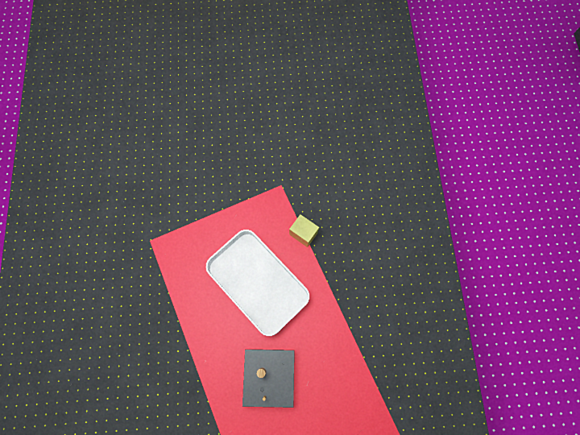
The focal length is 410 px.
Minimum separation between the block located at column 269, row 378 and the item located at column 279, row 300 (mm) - 27 millimetres
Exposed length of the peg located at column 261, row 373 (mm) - 32 millimetres
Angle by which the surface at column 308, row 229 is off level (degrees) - 0°
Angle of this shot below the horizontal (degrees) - 74°
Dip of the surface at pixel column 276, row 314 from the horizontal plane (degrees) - 0°
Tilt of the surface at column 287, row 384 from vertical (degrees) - 90°
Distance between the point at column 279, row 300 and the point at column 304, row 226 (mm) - 167 millimetres
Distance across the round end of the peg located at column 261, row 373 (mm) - 17 millimetres
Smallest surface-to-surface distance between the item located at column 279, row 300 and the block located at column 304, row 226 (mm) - 59 millimetres
